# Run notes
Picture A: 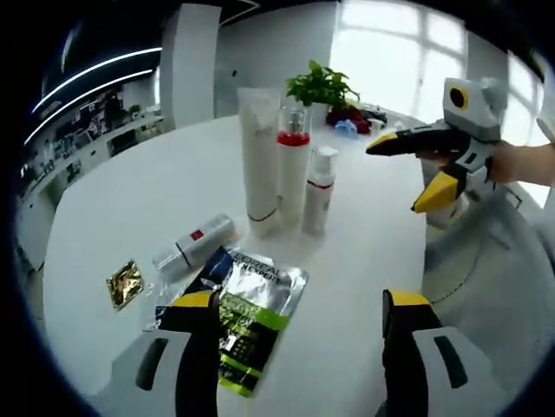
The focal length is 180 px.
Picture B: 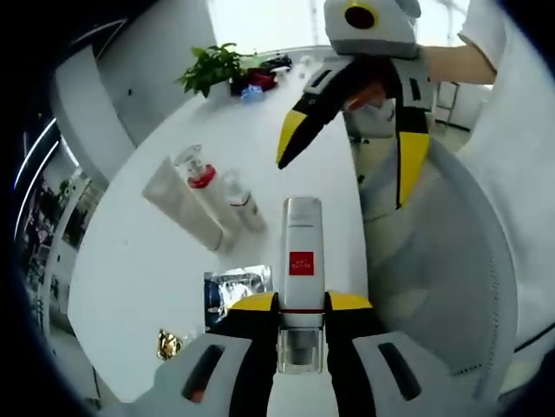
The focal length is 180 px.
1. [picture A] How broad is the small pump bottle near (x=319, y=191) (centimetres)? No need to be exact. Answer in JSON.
{"estimate_cm": 3}
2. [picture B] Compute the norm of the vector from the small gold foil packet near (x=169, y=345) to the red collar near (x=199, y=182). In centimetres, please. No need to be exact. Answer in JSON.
{"estimate_cm": 29}
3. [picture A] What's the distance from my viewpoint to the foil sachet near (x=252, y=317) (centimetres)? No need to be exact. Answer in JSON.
{"estimate_cm": 16}
